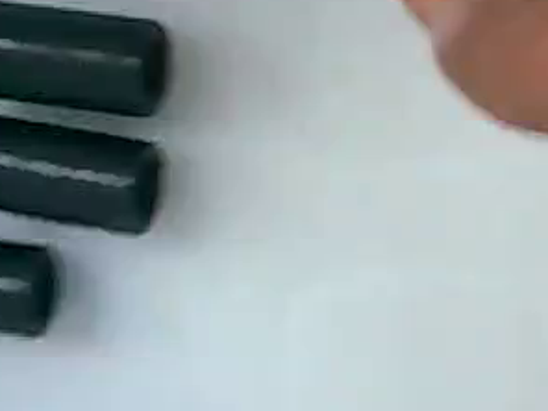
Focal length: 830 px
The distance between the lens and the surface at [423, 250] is twenty-three centimetres.
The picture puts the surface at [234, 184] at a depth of twenty-three centimetres.
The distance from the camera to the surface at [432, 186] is twenty-three centimetres.
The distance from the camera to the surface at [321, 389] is twenty-three centimetres.
